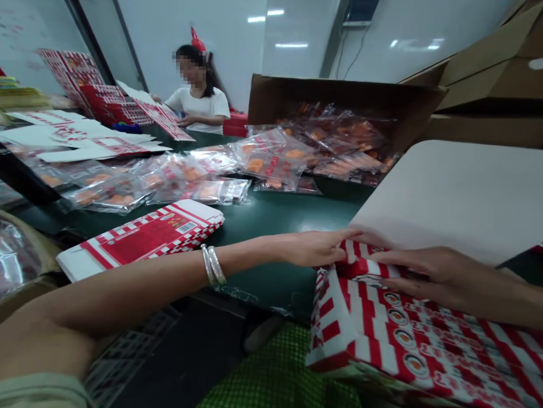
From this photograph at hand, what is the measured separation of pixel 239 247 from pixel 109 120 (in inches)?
69.57

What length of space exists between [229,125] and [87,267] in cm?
205.8

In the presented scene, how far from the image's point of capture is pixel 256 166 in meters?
0.697

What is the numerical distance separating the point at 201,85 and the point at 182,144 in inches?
21.65

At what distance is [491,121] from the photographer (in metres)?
0.854

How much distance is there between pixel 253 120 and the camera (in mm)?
825

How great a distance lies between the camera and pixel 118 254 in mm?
320

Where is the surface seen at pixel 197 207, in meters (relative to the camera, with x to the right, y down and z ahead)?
(-0.194, 0.011, 0.462)

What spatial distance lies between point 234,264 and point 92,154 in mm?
944

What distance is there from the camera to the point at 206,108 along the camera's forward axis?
1.298 meters

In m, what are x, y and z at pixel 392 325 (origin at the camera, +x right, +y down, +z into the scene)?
(0.124, 0.167, 0.197)

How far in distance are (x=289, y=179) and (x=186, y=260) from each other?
0.577m

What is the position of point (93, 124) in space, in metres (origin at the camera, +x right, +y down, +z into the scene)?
(-1.039, -0.613, 0.991)

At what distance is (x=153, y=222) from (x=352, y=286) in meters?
0.410

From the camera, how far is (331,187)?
2.564 feet

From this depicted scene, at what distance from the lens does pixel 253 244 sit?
195 mm

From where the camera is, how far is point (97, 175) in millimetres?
618

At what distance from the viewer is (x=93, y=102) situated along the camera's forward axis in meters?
1.140
